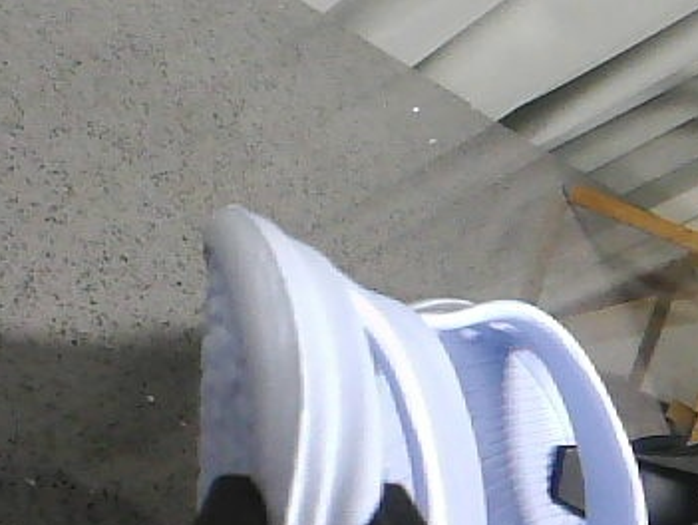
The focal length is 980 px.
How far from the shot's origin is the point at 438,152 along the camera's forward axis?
2.476 feet

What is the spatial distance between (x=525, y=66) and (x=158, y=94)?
0.47m

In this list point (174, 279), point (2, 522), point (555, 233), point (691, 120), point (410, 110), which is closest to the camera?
point (2, 522)

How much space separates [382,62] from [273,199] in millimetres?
265

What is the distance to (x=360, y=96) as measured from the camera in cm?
67.0

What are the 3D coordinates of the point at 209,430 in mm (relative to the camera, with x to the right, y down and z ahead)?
(-21, 25, 147)

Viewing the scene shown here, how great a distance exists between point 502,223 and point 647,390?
26.7cm

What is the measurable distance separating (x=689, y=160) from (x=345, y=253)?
73.2 centimetres

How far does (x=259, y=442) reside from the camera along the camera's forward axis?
115mm

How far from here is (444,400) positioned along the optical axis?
15.8 centimetres

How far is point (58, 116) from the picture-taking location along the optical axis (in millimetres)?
389

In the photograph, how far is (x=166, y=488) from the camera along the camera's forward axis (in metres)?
0.35

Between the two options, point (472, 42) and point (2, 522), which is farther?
point (472, 42)

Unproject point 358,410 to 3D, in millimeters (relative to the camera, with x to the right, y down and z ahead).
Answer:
(1, 18, 116)

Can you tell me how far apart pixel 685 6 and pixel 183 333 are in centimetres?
61.0

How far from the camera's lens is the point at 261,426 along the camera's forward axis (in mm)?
116

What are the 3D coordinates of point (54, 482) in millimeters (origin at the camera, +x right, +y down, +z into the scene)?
(-94, 70, 309)

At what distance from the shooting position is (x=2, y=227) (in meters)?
0.34

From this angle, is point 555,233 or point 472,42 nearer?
point 472,42

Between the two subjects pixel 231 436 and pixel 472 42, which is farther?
pixel 472 42

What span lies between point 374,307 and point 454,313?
6.21 inches

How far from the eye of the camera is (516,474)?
35.3 centimetres

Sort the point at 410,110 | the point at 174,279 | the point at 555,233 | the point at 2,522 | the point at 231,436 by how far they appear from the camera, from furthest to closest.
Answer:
1. the point at 555,233
2. the point at 410,110
3. the point at 174,279
4. the point at 2,522
5. the point at 231,436
